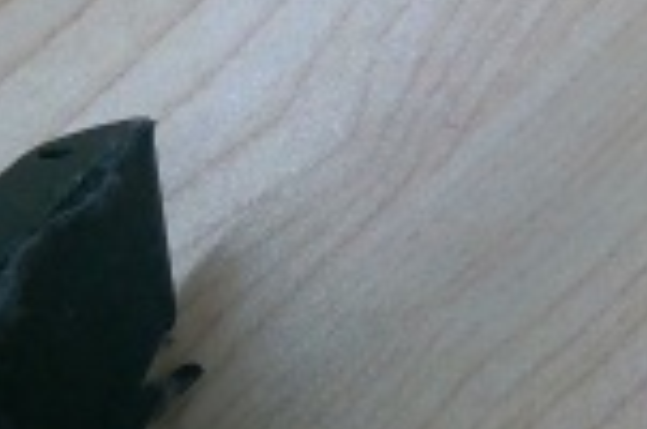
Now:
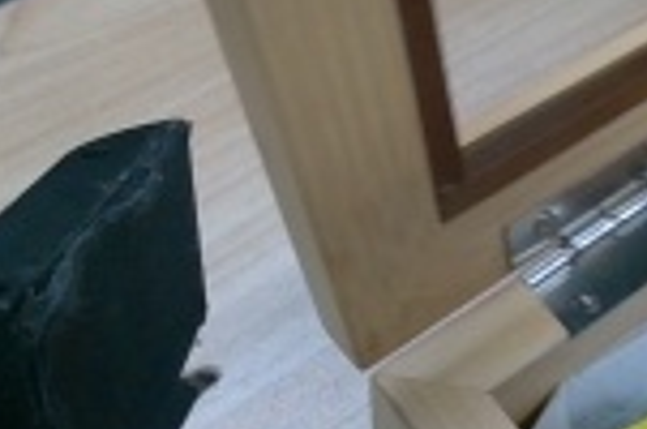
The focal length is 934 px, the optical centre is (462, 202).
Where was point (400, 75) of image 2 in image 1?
out of view
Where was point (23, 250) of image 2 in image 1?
on the gripper
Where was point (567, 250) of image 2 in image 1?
out of view
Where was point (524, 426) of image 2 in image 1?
out of view
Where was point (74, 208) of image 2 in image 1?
on the gripper
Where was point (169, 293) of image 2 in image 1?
on the gripper
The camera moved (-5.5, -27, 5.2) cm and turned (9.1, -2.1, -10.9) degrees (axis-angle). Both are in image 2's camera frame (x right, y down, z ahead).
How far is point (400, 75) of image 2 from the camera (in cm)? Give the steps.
In image 1: out of view, so can't triangulate
Depth: about 11.1 cm
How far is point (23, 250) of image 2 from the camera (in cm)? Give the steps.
In image 1: it moves with the camera, so can't triangulate
Depth: about 7.2 cm
